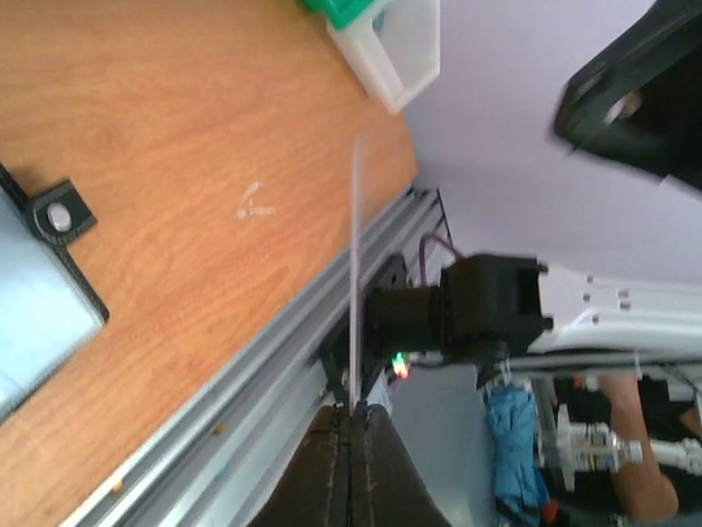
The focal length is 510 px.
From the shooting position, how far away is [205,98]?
31.7 cm

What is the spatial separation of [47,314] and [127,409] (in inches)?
2.60

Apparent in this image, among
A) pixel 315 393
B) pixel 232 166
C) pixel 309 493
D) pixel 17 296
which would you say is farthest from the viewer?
pixel 315 393

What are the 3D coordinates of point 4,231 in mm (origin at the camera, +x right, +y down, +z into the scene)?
(-130, -12, 188)

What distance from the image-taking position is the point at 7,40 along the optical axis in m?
0.209

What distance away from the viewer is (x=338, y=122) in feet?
1.578

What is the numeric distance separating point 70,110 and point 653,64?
9.18 inches

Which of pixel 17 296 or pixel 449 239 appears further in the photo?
pixel 449 239

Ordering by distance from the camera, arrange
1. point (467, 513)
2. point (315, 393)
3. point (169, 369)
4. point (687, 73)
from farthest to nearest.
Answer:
point (467, 513) > point (315, 393) > point (169, 369) > point (687, 73)

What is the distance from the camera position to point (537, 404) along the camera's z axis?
116.0cm

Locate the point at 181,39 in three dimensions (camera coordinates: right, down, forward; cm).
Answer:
(-10.3, -13.6, 30.2)

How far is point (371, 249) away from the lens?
518 mm

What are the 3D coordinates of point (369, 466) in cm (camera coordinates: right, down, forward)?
(0.2, 2.8, 7.0)

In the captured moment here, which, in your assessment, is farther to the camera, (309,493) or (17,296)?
(17,296)

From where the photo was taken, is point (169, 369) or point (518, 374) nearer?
point (169, 369)

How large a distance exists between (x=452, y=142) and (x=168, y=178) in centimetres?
49.6

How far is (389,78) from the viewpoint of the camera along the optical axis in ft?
1.664

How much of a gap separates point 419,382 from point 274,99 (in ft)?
1.127

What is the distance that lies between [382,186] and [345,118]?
3.67 inches

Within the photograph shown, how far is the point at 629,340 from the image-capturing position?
0.395 meters

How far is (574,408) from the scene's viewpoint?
1380 mm

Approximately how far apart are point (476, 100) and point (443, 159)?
9.1 centimetres

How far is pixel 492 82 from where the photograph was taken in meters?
0.645
